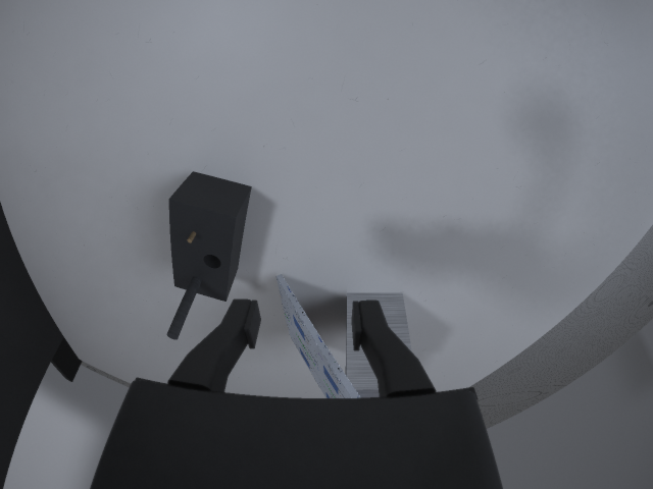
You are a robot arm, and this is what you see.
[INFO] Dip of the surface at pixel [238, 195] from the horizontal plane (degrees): 90
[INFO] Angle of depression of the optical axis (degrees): 50
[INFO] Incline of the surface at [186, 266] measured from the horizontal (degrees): 0
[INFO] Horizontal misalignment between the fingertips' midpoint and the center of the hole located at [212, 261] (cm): 11
